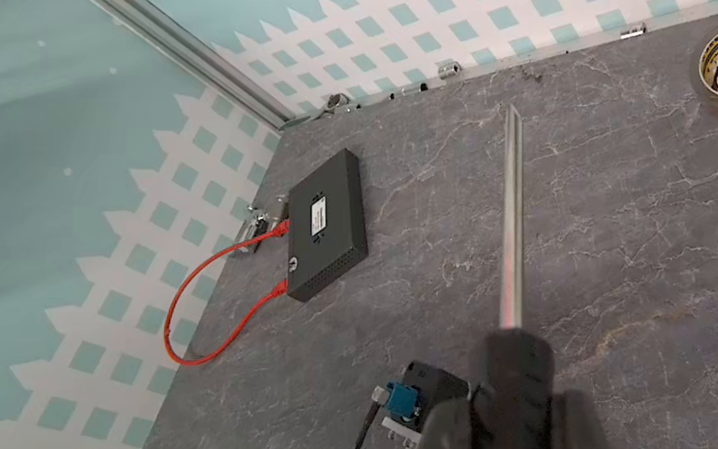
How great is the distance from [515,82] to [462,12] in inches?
4.16

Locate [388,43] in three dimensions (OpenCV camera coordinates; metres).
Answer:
(0.041, -0.231, 0.744)

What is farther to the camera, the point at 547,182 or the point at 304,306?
the point at 304,306

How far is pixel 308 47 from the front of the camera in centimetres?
81.3

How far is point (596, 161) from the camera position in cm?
49.0

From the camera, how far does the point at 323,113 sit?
3.006 feet

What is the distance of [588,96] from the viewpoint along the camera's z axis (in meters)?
0.531

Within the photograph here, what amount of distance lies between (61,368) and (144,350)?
90 millimetres

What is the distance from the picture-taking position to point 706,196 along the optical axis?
397mm

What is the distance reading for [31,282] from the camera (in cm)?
78.0

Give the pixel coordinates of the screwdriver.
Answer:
(513, 236)

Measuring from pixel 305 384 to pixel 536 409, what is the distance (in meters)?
0.593

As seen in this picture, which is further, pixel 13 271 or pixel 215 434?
pixel 13 271

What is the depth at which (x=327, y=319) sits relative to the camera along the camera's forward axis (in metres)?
0.670

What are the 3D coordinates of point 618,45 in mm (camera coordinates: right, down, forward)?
(275, -178, 528)

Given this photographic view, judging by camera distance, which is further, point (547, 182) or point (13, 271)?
point (13, 271)

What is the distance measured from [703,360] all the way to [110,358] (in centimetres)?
71.5

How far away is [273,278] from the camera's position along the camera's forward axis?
2.561 feet
